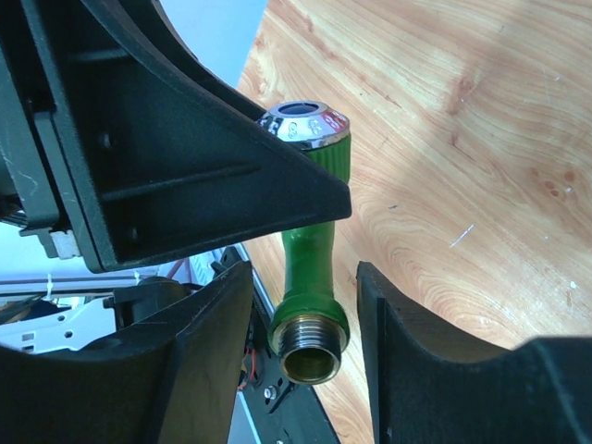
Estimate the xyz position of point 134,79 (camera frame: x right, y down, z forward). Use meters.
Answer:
(-0.047, -0.042, 0.118)

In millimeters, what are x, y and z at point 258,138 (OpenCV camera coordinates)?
(-12, -27, 128)

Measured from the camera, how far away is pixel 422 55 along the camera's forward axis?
28.9 cm

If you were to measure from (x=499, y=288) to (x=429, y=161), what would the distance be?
0.327 ft

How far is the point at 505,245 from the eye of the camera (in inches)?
9.13

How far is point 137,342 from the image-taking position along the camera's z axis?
0.248 ft

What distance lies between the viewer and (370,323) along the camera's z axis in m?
0.11

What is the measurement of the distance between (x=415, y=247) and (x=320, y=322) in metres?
0.18

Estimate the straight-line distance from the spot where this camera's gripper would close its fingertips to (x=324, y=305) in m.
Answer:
0.02

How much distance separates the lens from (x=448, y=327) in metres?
0.08

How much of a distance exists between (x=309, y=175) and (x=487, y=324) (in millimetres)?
174

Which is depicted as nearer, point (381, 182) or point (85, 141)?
point (85, 141)

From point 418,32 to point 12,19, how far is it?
0.26 metres

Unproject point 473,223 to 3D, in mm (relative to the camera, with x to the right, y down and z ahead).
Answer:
(115, 1, 250)

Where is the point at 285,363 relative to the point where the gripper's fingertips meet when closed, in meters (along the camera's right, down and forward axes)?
(-0.006, 0.028, -0.018)

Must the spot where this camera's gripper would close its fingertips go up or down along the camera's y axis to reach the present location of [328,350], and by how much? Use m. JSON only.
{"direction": "down", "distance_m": 0.022}

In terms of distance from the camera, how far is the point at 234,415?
0.50 metres

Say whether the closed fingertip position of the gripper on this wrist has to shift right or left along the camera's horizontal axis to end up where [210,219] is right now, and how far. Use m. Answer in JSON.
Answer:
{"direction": "left", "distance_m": 0.031}

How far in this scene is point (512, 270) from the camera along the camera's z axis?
0.748ft

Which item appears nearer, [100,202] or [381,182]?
[100,202]

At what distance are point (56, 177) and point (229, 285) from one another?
5.7 centimetres

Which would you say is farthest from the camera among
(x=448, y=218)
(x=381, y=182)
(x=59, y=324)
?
(x=59, y=324)

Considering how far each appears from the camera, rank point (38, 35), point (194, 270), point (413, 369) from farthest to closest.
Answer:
point (194, 270) → point (38, 35) → point (413, 369)

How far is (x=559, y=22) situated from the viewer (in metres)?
0.21

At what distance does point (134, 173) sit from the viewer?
0.416 feet

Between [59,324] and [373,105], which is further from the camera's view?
[59,324]

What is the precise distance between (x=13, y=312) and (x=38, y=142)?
65.1cm
